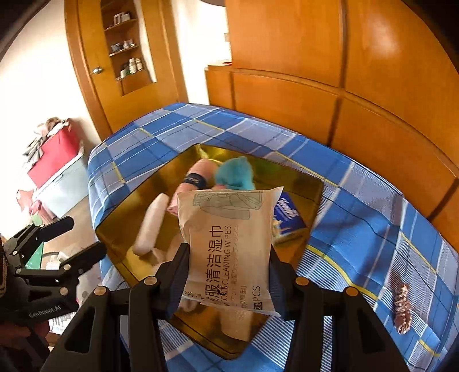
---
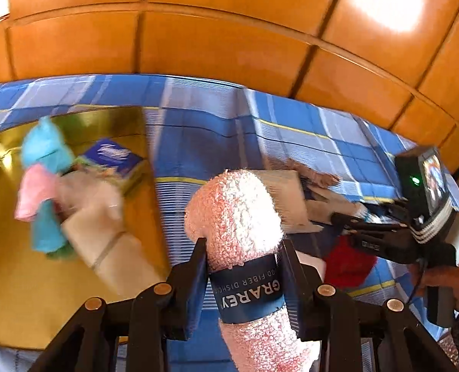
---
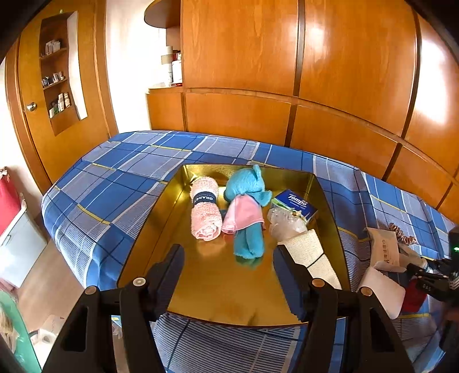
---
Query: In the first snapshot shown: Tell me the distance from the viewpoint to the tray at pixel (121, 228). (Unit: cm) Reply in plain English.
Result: About 27.1cm.
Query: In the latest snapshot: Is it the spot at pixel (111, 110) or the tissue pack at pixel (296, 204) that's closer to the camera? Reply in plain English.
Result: The tissue pack at pixel (296, 204) sits closer.
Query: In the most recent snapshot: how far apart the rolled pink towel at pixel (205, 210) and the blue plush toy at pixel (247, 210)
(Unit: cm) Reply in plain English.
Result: They're about 6.1cm apart.
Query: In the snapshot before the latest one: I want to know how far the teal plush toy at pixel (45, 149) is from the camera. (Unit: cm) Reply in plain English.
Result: Looks like 19.3cm.
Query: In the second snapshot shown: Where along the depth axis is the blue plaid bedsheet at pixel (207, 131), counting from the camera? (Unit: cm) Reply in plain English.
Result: It's about 35.8cm away.
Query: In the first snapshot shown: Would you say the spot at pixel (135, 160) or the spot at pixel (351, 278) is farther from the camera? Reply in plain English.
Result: The spot at pixel (135, 160) is the more distant one.
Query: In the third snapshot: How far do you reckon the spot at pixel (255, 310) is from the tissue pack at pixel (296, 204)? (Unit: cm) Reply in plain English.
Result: Around 18.1cm, point to point.
